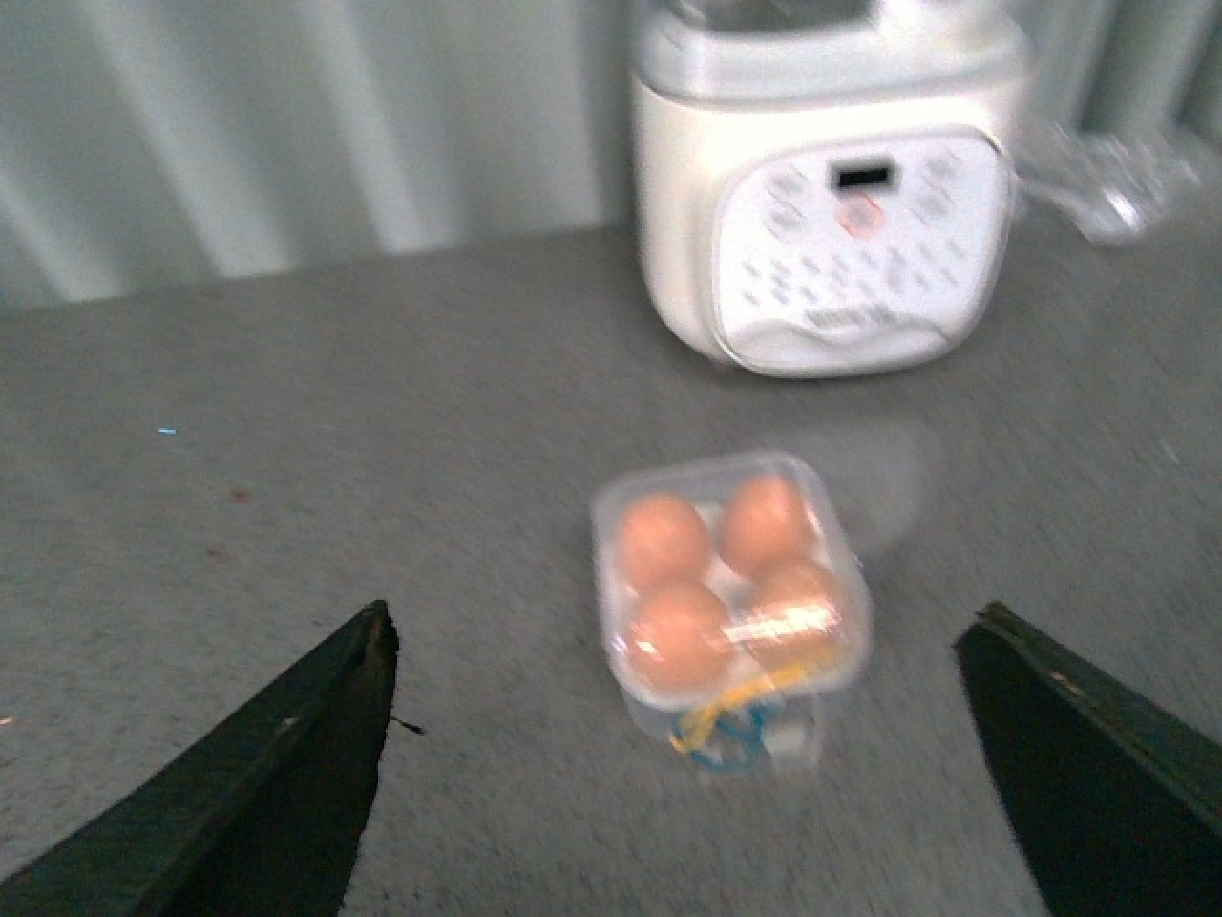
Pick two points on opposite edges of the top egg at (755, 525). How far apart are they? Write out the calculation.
Physical size ≈ 4.0 cm
Edges: (720, 542), (807, 502)
Apparent size = sqrt((807 - 720)^2 + (542 - 502)^2) = 96 px
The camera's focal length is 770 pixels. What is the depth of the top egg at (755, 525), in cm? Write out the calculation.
Depth = focal length * physical size / apparent size = 770 * 4.0 / 96 = 32.1 cm
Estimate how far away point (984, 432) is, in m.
0.429
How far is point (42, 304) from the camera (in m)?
0.674
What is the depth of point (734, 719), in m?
0.310
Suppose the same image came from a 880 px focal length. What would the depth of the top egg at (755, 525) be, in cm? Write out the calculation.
Depth = focal length * physical size / apparent size = 880 * 4.0 / 96 = 36.7 cm
